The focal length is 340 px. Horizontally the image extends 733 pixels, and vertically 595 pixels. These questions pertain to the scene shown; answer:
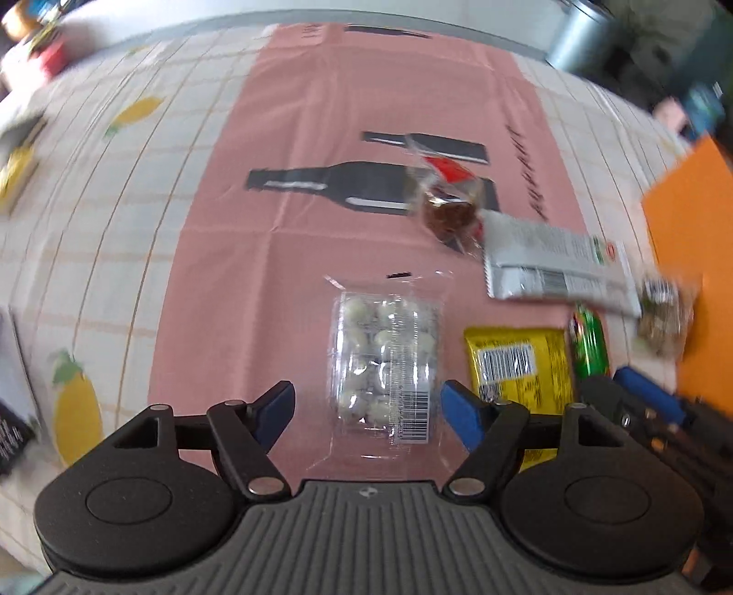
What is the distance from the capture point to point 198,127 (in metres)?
0.227

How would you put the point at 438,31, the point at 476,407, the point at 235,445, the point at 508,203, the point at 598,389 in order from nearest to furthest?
the point at 235,445 < the point at 476,407 < the point at 598,389 < the point at 508,203 < the point at 438,31

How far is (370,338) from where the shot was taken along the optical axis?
165 millimetres

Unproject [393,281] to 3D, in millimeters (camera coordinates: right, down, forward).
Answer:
(15, -14, 196)

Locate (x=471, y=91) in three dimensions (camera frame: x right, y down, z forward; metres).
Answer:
(0.101, -0.210, 0.275)

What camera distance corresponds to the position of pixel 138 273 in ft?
0.598

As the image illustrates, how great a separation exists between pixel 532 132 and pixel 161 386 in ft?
1.170

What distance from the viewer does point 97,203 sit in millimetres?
196

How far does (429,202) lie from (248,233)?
0.109 metres

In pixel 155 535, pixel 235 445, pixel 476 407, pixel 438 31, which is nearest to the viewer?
pixel 155 535

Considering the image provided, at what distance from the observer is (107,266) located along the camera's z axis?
18.1cm

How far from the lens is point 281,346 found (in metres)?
0.177

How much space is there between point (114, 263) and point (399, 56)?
12.76 inches

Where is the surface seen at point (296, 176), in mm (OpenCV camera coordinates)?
(-49, -88, 216)

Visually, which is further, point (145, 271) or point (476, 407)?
point (145, 271)

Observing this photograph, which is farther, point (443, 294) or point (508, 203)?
point (508, 203)

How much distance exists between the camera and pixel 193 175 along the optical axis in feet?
0.690

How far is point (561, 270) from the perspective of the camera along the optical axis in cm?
20.0

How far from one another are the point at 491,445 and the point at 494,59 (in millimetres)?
426

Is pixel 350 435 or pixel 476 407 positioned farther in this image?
pixel 350 435

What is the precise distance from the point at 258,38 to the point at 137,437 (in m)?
0.404

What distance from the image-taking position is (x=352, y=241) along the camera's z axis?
203 mm

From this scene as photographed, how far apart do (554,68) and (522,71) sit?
0.275ft
